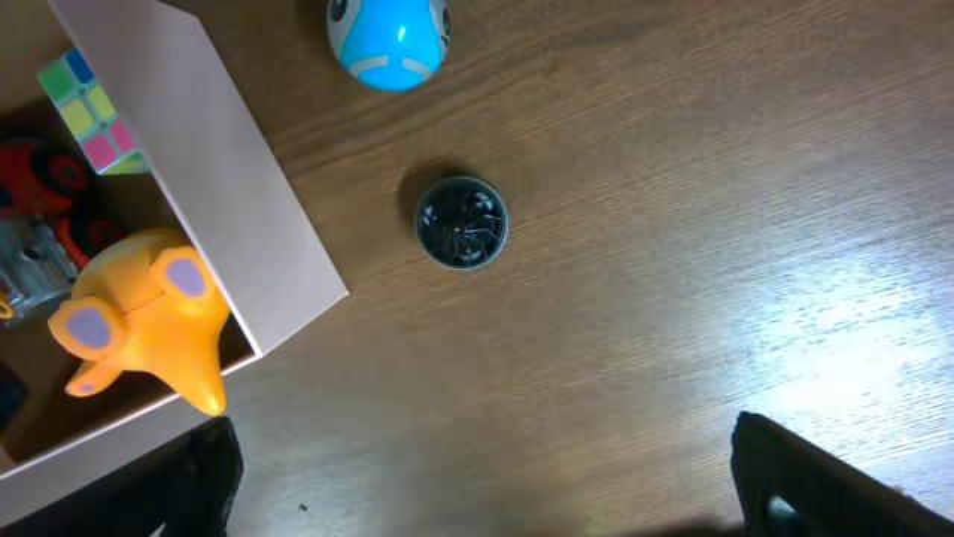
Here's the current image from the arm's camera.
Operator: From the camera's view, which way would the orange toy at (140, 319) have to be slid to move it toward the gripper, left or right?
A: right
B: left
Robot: A: right
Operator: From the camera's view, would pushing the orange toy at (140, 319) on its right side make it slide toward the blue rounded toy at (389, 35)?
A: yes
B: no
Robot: B: no
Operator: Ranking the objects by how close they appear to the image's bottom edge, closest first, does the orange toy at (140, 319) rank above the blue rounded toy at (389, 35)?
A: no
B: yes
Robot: B: yes
